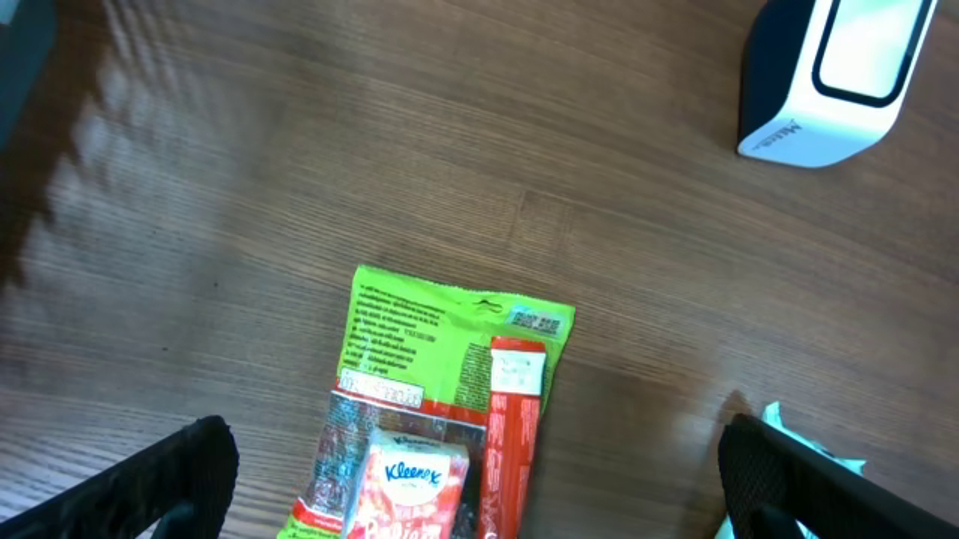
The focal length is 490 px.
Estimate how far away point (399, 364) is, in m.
0.28
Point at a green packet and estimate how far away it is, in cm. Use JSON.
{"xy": [424, 324], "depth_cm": 28.8}
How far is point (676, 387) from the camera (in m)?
0.34
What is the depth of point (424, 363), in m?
0.28
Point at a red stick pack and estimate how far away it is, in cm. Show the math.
Pixel: (511, 419)
Edges: (488, 437), (534, 441)
Size in the image = √((534 - 488)² + (441 - 437)²) = 46 px
Actual size ≈ 2.7 cm
Depth = focal length · actual size / size in the image = 490 · 2.7 / 46 = 28.8 cm
